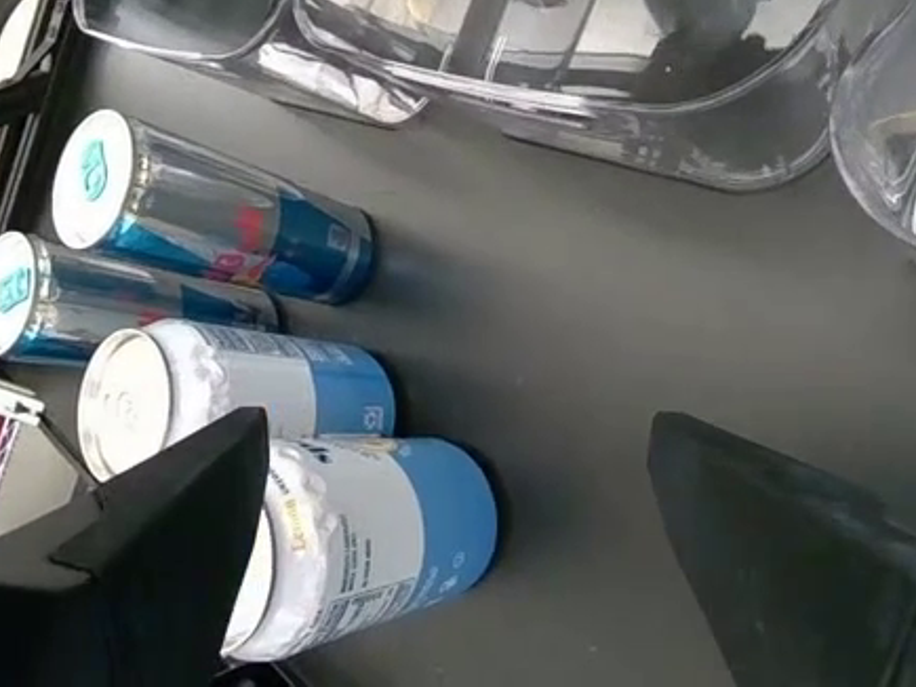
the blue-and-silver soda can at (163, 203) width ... 1.9 in
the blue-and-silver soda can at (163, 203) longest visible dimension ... 5.5 in
